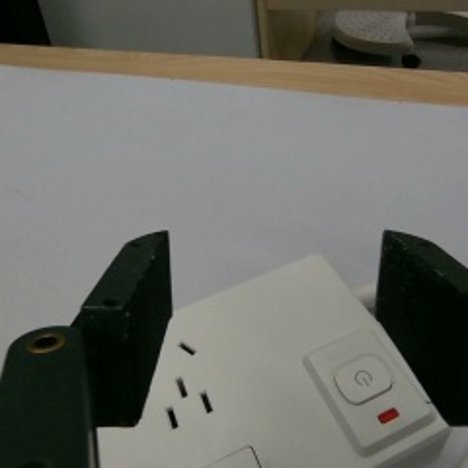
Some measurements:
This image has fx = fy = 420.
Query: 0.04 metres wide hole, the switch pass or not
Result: yes
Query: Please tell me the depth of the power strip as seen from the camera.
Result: 0.147 metres
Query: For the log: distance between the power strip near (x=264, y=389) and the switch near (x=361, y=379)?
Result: 0.033 metres
